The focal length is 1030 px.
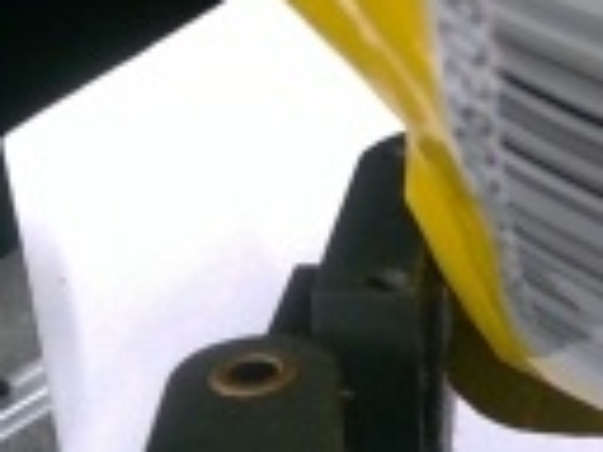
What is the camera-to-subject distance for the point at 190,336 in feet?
1.028

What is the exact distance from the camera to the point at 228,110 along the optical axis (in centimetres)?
37.6

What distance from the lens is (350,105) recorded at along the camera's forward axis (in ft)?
1.133

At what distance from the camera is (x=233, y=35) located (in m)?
0.405

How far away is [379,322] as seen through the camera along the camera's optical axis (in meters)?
0.082

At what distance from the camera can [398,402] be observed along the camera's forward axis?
0.272 feet

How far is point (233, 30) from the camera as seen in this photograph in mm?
407

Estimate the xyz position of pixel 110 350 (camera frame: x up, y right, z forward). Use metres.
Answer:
(-0.037, -0.054, 0.328)

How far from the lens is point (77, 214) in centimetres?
38.0

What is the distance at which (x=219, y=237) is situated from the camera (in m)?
0.335
